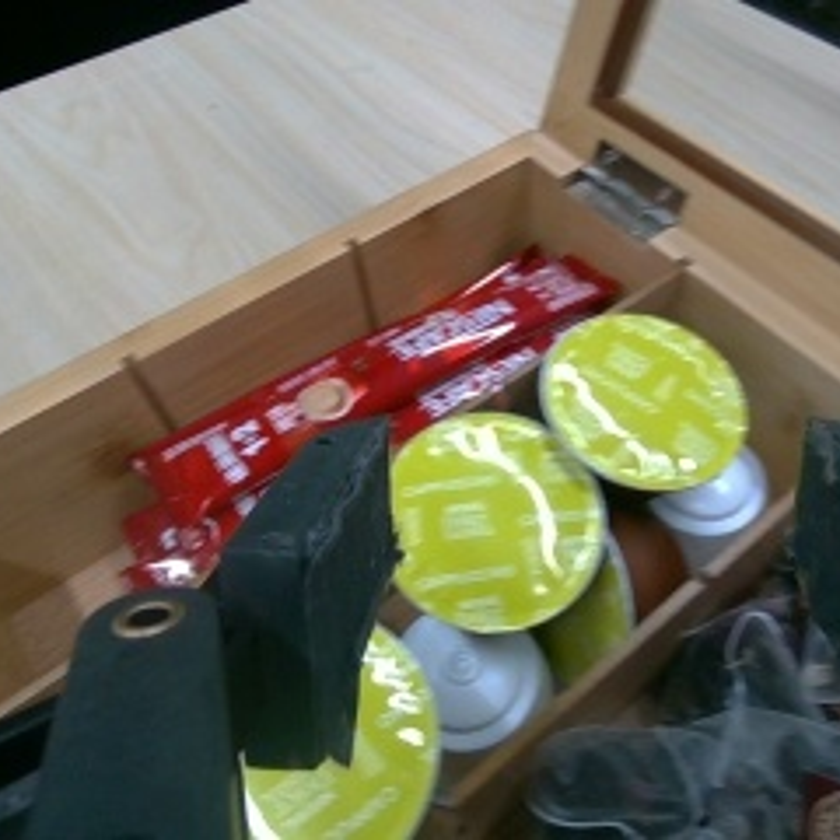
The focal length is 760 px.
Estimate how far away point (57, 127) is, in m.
0.389
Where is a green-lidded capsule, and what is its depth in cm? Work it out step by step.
Pixel: (498, 523)
Edges: (498, 414), (498, 631)
Apparent span = 631 - 414 = 217 px
Physical span ≈ 5.2 cm
Distance from the camera = focal length × physical span / apparent span = 760 × 5.2 / 217 = 18.2 cm
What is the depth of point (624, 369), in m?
0.196
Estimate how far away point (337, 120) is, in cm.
39.0
